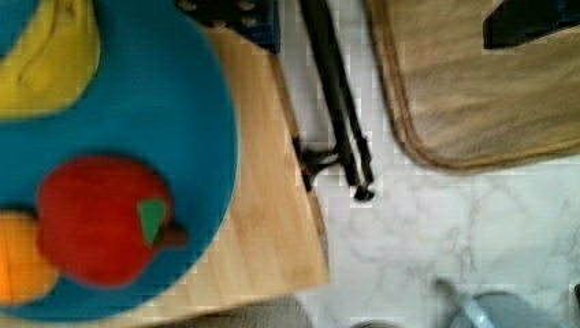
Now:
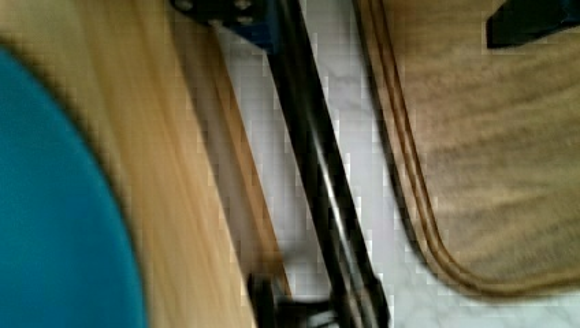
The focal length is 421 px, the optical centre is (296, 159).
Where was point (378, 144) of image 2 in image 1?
[374, 65]
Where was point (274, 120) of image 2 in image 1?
[301, 48]
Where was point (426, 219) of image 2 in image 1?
[405, 116]
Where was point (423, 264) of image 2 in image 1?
[404, 152]
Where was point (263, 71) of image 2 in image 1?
[294, 12]
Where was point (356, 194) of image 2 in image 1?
[358, 102]
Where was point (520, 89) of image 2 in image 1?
[475, 25]
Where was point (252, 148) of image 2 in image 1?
[285, 68]
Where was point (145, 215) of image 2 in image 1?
[232, 79]
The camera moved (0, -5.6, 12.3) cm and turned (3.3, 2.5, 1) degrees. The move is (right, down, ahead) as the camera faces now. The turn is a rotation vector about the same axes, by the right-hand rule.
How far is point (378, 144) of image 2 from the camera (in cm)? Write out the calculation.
In image 1: (374, 65)
Lens distortion: small
Corrected for the turn = (374, 65) rotated by (-3.3, -2.5, -1) degrees = (353, 90)
Disparity in y = 90 - 144 = -54 px
Pixels from centre = 90 - 159 = -69 px
Depth = (focal length × move down - pixels from centre × move ahead) / disparity = (421 × (-5.6) - (-69) × 12.3) / (-54) = (-2357.6 - (-848.7)) / (-54) = -1508.9 / (-54) = 27.9 cm
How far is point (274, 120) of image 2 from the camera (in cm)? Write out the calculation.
In image 1: (301, 48)
Lens distortion: small
Corrected for the turn = (301, 48) rotated by (-3.3, -2.5, -1) degrees = (281, 74)
Disparity in y = 74 - 120 = -46 px
Pixels from centre = 74 - 159 = -85 px
Depth = (focal length × move down - pixels from centre × move ahead) / disparity = (421 × (-5.6) - (-85) × 12.3) / (-46) = (-2357.6 - (-1045.5)) / (-46) = -1312.1 / (-46) = 28.5 cm
